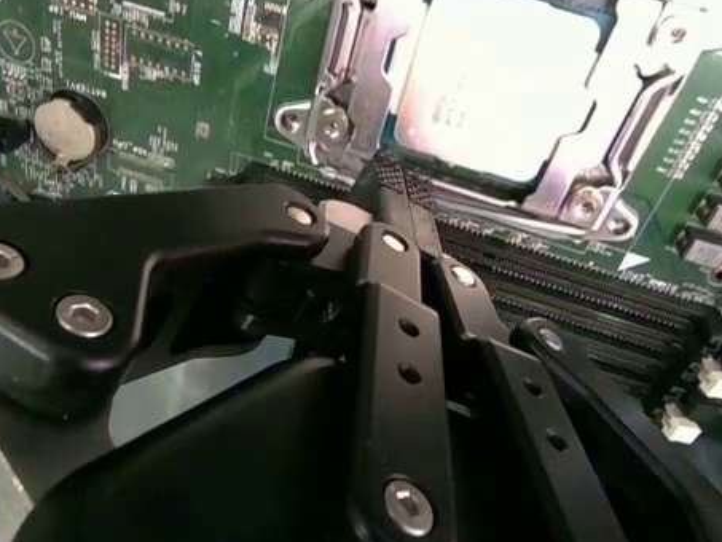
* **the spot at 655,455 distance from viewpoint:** 10 centimeters
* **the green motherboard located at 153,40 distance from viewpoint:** 17 centimeters
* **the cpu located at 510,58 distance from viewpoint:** 15 centimeters
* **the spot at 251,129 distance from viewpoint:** 18 centimeters
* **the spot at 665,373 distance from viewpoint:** 19 centimeters
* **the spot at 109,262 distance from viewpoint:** 8 centimeters
